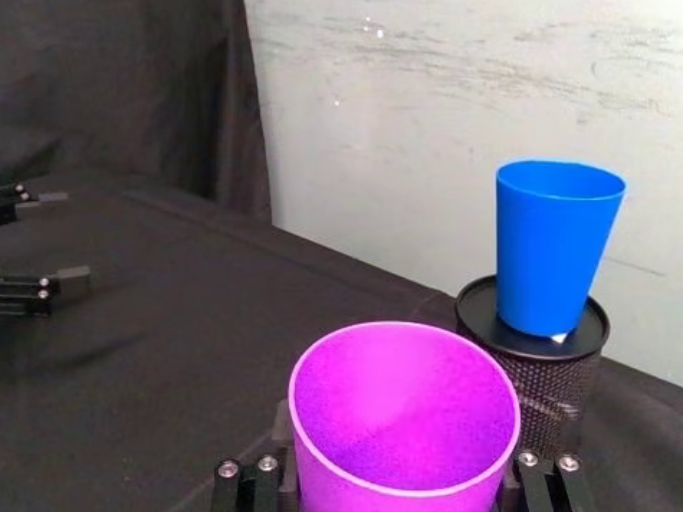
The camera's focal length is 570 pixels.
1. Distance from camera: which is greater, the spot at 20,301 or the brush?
I don't see the brush anywhere in the frame.
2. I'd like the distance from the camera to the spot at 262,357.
0.440 metres.
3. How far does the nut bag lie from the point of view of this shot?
I can't see the nut bag here.
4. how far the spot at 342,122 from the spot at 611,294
0.471 metres.
